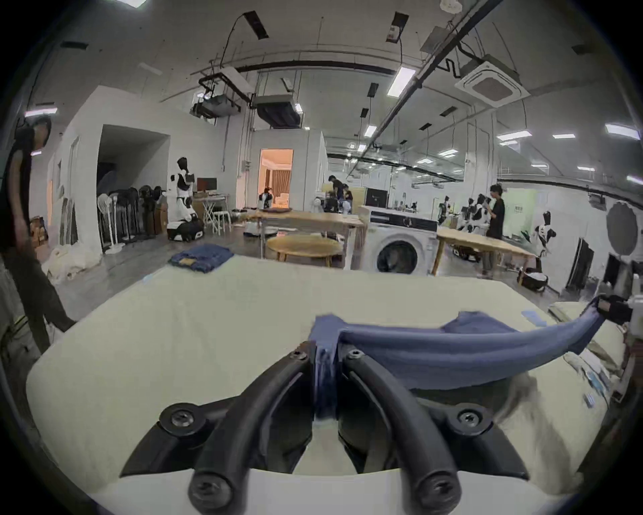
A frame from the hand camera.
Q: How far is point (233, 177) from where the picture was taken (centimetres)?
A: Roughly 503.1 centimetres from the viewpoint.
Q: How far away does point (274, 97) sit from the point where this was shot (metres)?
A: Depth: 3.648 metres.
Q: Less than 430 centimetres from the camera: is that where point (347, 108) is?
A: No
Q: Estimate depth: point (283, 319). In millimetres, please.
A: Around 504 millimetres.
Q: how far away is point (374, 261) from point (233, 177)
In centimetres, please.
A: Just about 532.3 centimetres.
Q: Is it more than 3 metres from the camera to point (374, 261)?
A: No
